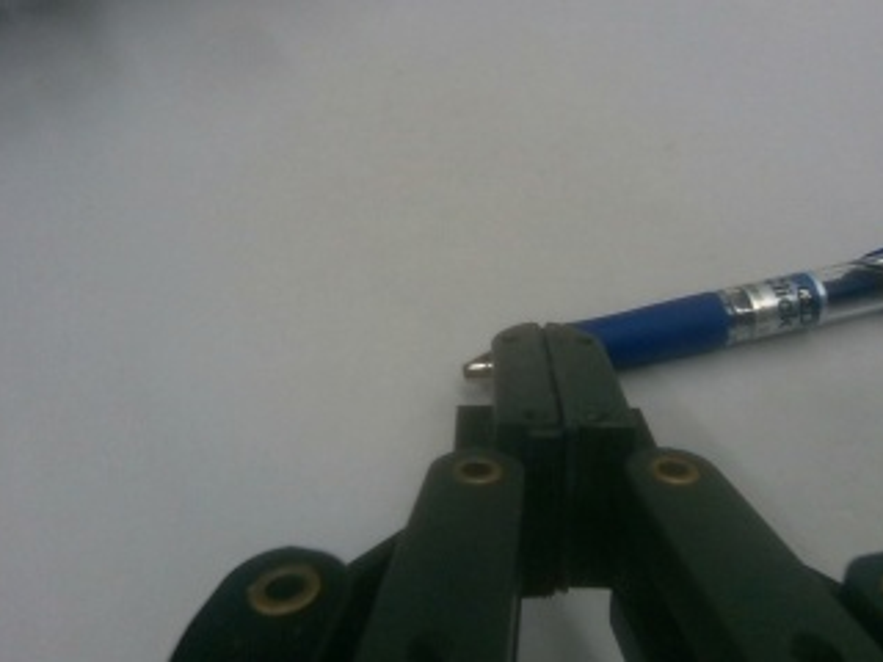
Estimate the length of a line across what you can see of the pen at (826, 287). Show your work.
Physical size ≈ 1.2 cm
Opposite edges: (822, 267), (834, 321)
Size in the image = √((834 - 822)² + (321 - 267)²) = 55 px
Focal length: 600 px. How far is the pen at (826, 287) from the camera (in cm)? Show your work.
Depth = focal length · physical size / size in the image = 600 · 1.2 / 55 = 13.1 cm
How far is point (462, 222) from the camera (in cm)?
15.8
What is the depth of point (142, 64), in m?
0.216
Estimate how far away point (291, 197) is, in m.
0.170
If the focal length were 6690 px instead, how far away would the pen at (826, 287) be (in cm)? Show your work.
Depth = focal length · physical size / size in the image = 6690 · 1.2 / 55 = 146.0 cm
